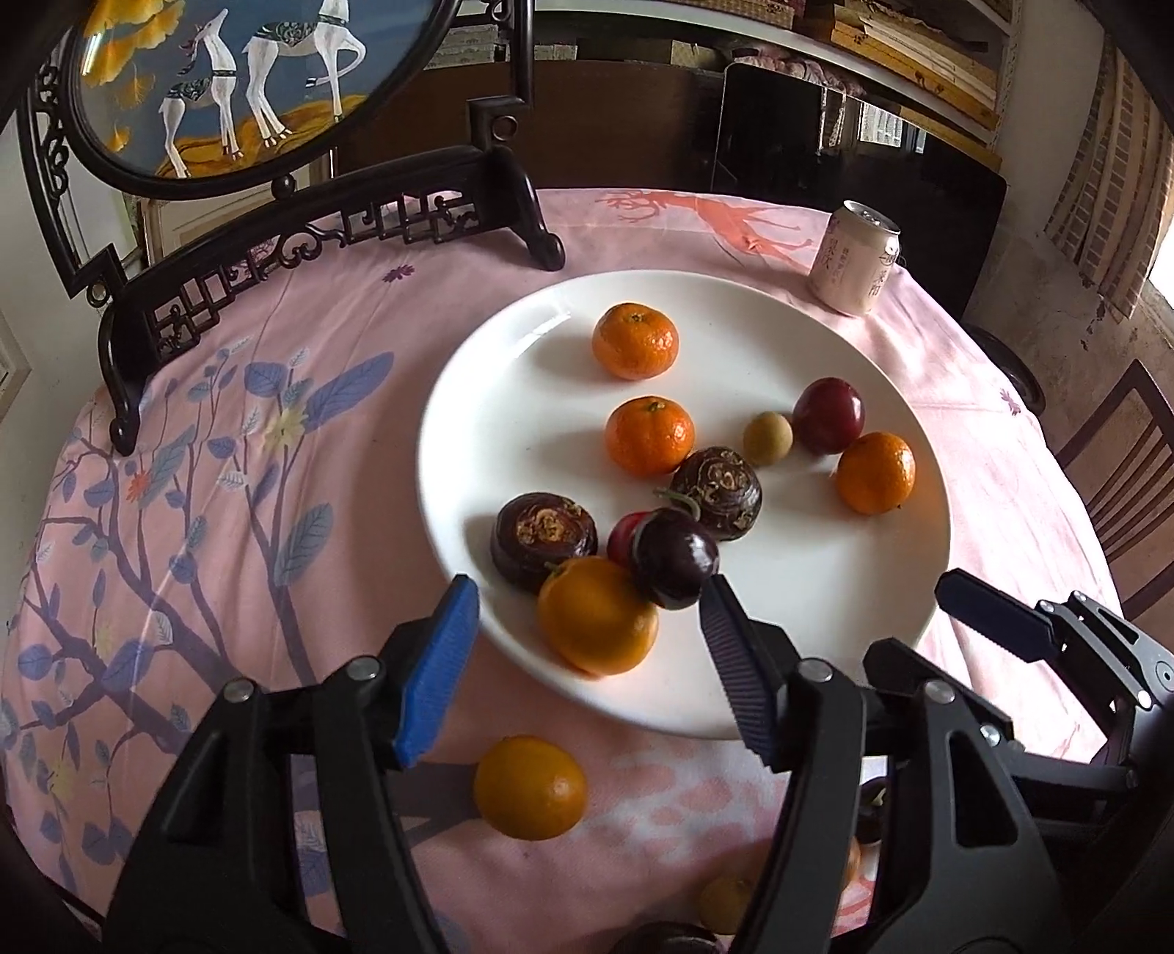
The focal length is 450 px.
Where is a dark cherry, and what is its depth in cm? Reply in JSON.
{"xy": [673, 560], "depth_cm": 12.3}
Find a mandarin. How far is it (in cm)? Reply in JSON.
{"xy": [596, 615], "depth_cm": 12.8}
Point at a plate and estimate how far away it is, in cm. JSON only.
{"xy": [844, 646], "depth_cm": 15.0}
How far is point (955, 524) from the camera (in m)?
0.201
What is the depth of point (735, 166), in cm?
213.2
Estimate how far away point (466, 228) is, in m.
0.340
